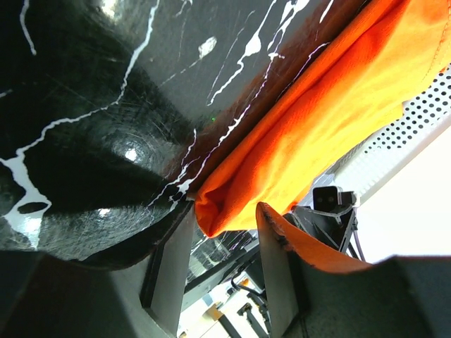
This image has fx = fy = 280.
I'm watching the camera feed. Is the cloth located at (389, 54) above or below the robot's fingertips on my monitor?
above
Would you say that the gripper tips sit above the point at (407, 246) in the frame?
yes
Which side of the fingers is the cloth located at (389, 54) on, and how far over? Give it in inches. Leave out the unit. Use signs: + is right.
+3.5
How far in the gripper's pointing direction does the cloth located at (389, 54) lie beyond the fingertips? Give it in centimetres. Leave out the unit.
6.0
